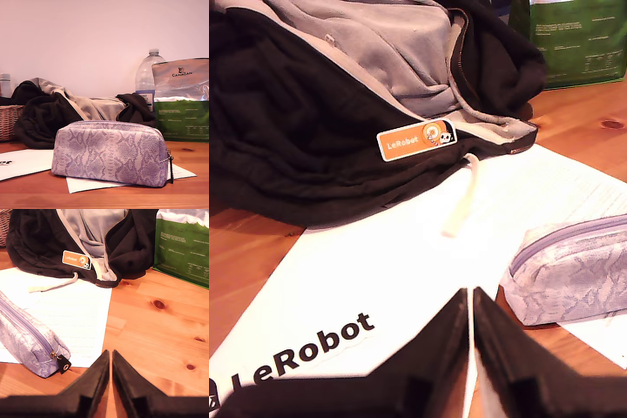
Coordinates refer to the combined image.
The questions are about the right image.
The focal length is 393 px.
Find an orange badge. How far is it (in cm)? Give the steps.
Location: (417, 140)
Edges: (379, 148), (454, 128)
Size in the image = sqrt((454 - 379)^2 + (148 - 128)^2) = 78 px
Actual size ≈ 10.1 cm
Distance = focal length * actual size / size in the image = 393 * 10.1 / 78 = 50.9 cm
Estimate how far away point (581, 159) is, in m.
0.491
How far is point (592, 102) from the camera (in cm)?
58.9
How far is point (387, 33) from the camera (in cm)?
46.3
